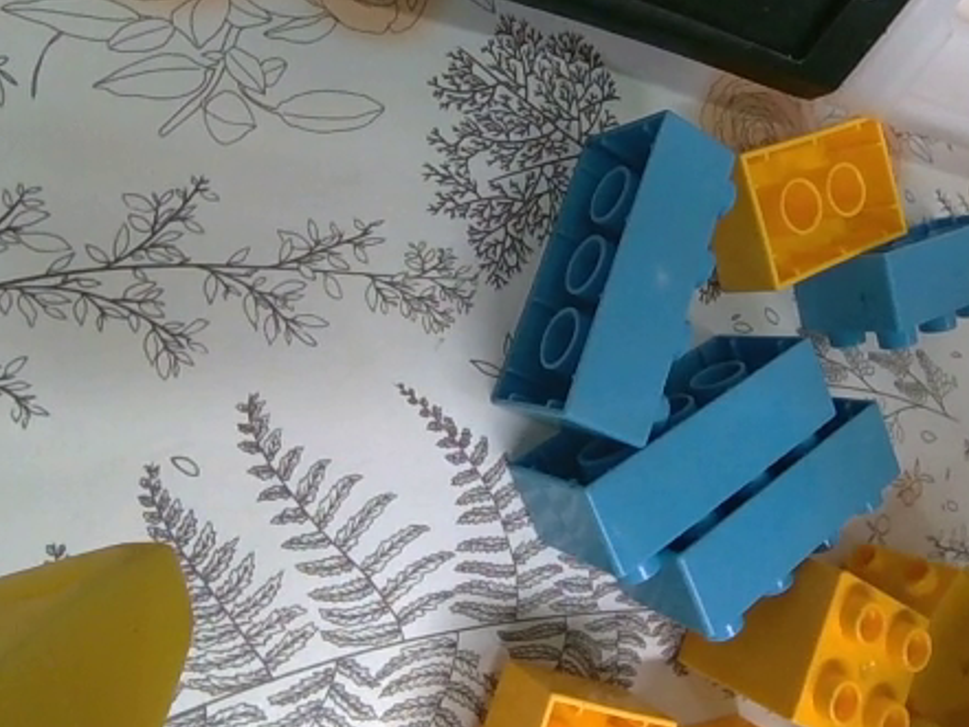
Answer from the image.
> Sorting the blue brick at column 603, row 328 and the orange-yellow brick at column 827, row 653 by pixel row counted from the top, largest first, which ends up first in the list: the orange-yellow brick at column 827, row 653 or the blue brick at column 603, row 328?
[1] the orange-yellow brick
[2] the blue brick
1
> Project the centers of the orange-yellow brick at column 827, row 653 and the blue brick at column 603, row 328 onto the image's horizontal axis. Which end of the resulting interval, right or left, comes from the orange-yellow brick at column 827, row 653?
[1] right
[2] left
1
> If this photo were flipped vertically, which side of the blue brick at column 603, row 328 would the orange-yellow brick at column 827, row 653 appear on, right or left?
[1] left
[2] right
2
